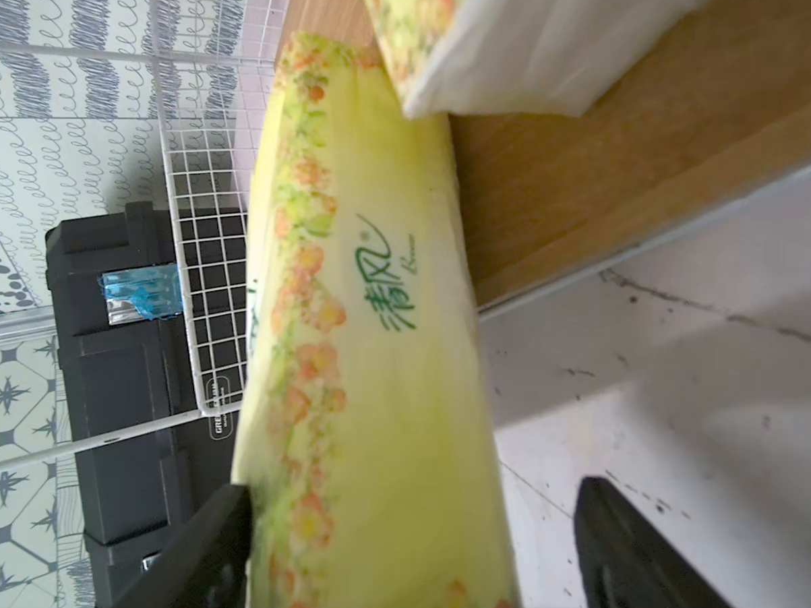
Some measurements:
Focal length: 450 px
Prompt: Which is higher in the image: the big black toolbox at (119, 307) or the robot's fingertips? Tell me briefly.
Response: In the image, the big black toolbox at (119, 307) appears higher than the robot's fingertips.

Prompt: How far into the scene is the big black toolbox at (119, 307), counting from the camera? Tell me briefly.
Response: Close to 42.2 cm.

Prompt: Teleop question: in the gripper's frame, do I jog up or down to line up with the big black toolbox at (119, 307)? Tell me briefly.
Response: You'd move down.

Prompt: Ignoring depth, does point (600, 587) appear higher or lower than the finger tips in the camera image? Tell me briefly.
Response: Point (600, 587) is lower in the camera image.

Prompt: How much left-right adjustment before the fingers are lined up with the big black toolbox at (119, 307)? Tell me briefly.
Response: Close to 27.4 cm to the left.

